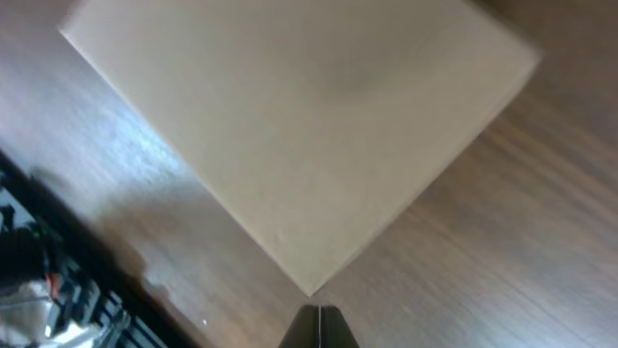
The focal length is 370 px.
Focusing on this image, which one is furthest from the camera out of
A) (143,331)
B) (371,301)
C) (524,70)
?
(143,331)

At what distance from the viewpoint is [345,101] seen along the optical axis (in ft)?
0.553

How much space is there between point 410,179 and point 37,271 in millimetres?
422

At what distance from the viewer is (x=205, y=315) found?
0.367 m

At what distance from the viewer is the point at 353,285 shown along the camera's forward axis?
295mm

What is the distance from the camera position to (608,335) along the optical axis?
0.224m

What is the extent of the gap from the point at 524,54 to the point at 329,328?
12.9cm

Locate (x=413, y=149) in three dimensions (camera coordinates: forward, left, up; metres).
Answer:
(0.160, -0.045, 0.011)

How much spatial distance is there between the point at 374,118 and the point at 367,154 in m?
0.016

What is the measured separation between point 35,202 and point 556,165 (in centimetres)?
52.5

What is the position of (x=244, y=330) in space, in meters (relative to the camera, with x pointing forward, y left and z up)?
(0.348, 0.060, -0.146)

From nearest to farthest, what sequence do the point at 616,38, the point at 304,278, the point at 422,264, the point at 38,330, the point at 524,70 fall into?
the point at 524,70 → the point at 304,278 → the point at 616,38 → the point at 422,264 → the point at 38,330

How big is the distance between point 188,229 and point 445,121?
28.0cm

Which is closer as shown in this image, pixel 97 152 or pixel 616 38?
pixel 616 38

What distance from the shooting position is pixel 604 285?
222 millimetres

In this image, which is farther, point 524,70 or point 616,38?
point 616,38

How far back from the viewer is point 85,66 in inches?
15.53

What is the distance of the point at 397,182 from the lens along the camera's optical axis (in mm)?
162

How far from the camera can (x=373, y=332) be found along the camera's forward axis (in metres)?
0.292

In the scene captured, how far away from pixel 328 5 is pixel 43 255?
0.407 meters

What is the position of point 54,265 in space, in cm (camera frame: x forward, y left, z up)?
(40.9, 27.6, -10.0)

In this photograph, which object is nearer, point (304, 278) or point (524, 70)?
point (524, 70)

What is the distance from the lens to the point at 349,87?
168 millimetres
